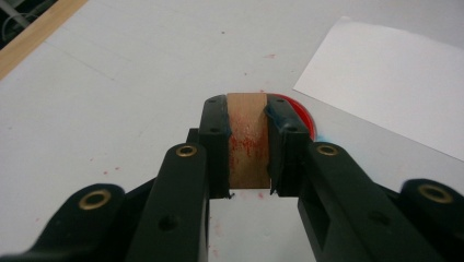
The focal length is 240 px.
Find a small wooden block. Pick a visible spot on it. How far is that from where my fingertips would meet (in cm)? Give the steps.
Where the fingertips would meet: at (242, 120), depth ≈ 10.8 cm
Small wooden block: at (248, 143), depth ≈ 10.2 cm
Ahead = object depth - fingertip depth = 10.2 - 10.8 = -0.6 cm
Right of the fingertips ≈ 0.2 cm
Down from the fingertips ≈ 1.0 cm
Distance = √(ahead² + right² + down²) = √((-0.6)² + 0.2² + 1.0²) = 1.2 cm
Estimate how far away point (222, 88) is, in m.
0.241
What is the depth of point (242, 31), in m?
0.269
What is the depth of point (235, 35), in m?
0.268
